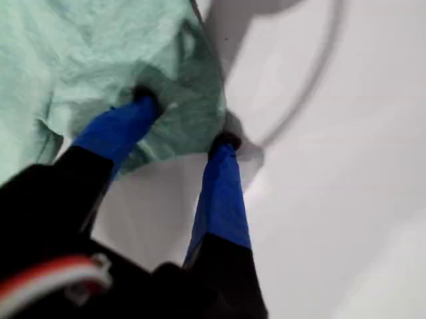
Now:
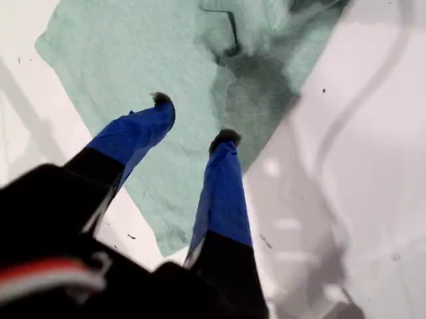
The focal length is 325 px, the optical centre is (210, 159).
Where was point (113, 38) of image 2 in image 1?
out of view
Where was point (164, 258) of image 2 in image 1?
out of view
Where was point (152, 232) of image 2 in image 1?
out of view
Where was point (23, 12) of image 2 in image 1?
out of view
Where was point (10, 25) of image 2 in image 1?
out of view
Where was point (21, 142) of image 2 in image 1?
out of view
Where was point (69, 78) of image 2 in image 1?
out of view
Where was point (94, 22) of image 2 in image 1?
out of view
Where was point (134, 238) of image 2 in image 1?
out of view
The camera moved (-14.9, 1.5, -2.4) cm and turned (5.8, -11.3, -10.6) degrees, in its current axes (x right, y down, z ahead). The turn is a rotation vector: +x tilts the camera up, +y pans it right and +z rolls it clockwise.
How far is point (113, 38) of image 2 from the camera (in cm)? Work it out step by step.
Same point in image 1: out of view, so can't triangulate
Estimated depth ≈ 31.4 cm
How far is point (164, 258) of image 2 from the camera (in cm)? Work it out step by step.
Same point in image 1: out of view, so can't triangulate
Estimated depth ≈ 37.7 cm
